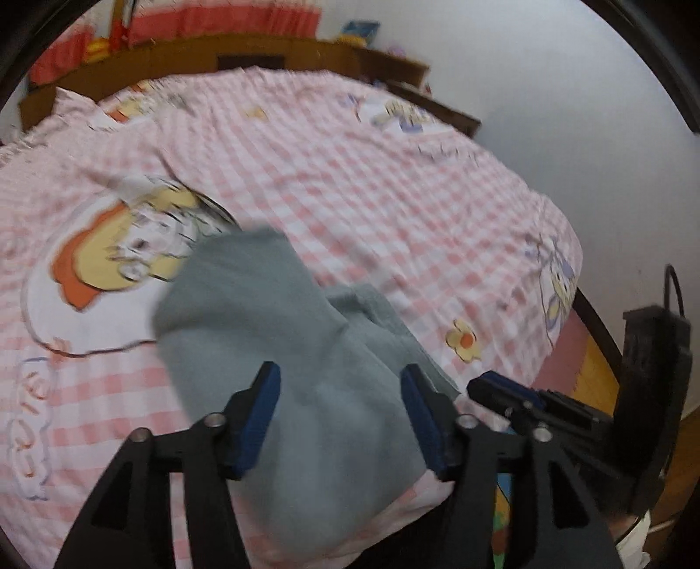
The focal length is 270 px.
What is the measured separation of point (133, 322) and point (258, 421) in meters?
0.172

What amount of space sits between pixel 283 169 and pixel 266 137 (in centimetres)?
12.8

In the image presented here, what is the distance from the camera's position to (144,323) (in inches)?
7.05

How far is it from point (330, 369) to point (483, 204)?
1.363ft

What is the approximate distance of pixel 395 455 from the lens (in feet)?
0.508

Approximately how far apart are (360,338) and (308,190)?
0.230 metres

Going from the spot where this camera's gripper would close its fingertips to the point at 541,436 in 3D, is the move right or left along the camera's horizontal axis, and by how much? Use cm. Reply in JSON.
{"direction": "right", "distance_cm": 6.5}

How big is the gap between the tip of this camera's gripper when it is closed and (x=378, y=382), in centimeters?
6.1

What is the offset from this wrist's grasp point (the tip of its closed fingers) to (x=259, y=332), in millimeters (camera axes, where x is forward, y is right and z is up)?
(48, -55, 11)

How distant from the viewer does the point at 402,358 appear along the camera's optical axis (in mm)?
206

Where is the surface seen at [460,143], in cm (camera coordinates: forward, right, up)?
(48.7, 27.5, 35.1)

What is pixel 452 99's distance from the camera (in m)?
1.432

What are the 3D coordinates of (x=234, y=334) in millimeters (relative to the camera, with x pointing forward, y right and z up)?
(175, -73, -25)

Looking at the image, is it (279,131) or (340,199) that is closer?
(340,199)

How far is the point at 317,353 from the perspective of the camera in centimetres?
18.2

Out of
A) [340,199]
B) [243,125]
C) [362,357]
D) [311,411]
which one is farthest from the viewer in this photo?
[243,125]

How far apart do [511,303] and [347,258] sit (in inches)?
8.71

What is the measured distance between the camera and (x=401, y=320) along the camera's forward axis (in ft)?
0.824

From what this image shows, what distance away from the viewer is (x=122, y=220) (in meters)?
0.248

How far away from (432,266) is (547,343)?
265 millimetres

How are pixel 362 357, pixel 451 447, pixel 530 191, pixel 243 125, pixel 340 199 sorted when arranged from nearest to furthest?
pixel 451 447, pixel 362 357, pixel 340 199, pixel 243 125, pixel 530 191

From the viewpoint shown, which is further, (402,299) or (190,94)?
(190,94)

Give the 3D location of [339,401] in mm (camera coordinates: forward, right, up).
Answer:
(170, 0, -68)

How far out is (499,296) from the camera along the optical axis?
0.953 ft

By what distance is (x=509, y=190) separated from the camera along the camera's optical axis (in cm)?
45.1

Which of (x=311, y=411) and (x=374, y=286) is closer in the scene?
(x=311, y=411)

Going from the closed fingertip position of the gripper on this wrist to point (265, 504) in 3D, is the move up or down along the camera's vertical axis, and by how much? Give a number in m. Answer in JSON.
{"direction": "down", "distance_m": 0.090}
